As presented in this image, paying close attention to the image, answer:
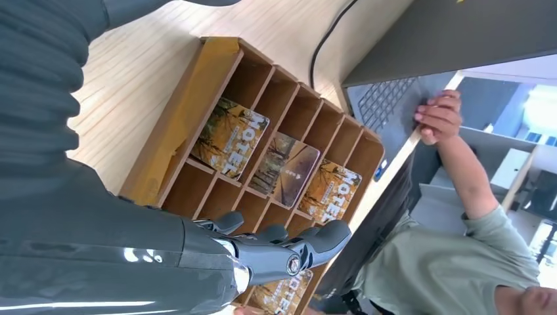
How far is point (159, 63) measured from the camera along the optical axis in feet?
0.886

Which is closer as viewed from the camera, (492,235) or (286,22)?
(286,22)

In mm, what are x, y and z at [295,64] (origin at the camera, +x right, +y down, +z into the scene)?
(22, -119, 379)

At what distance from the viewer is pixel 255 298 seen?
273 mm

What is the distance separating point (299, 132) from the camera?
27.0 centimetres

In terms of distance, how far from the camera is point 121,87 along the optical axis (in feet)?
0.836

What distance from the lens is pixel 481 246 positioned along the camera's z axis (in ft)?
2.242

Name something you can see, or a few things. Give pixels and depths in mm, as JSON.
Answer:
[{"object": "wooden rack", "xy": [171, 124], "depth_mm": 262}]

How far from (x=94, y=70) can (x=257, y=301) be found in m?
0.246

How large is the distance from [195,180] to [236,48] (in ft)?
0.379

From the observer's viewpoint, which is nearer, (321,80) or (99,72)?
(99,72)

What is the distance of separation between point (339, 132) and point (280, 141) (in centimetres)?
6.5

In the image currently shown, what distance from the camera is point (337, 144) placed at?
291 millimetres

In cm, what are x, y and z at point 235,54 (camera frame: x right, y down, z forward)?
(-3.5, -8.3, 23.9)

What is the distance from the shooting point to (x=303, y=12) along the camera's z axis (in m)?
0.363

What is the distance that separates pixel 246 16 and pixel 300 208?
210 mm

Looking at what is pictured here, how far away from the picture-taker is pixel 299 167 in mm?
256

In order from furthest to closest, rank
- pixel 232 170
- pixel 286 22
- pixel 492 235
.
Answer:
pixel 492 235, pixel 286 22, pixel 232 170
